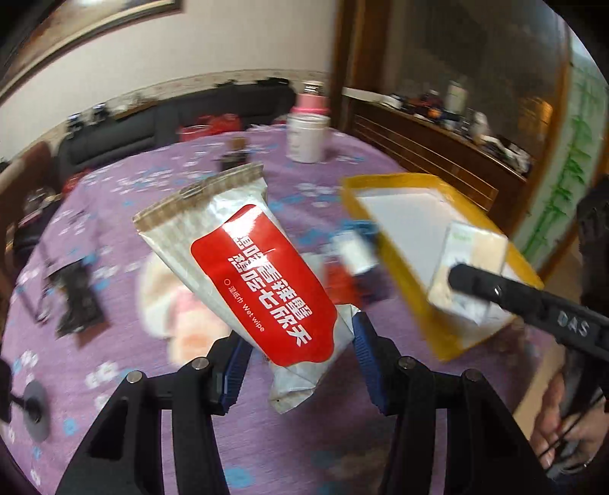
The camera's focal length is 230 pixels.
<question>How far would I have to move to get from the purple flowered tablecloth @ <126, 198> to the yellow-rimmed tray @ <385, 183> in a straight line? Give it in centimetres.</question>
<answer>About 52.7 centimetres, straight-line.</answer>
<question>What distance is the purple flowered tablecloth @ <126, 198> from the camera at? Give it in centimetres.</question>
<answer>That's 37.9 centimetres.</answer>
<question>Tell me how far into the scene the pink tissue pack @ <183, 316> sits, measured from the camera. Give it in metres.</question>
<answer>0.175 metres.</answer>
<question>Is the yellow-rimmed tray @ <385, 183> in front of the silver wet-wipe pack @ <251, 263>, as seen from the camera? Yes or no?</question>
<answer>no</answer>
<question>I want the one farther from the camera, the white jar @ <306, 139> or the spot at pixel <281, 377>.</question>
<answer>The white jar @ <306, 139> is more distant.</answer>
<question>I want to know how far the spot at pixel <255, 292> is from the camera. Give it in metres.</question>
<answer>It's 0.095 metres away.</answer>
